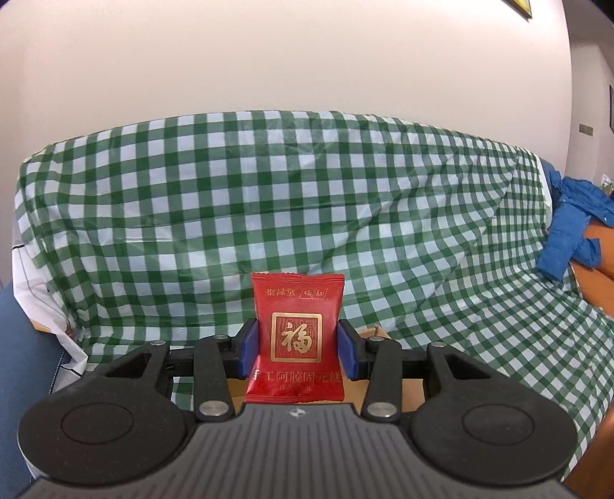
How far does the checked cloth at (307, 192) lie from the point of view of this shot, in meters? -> Around 0.592 m.
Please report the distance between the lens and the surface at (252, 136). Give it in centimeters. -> It's roughly 54.2 cm from the lens.
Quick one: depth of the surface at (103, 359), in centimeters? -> I'd say 45.4 cm.
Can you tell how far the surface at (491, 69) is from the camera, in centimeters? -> It's 75.7 cm away.
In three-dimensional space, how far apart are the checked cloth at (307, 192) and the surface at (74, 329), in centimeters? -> It's about 58.8 cm.
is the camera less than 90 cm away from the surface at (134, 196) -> Yes
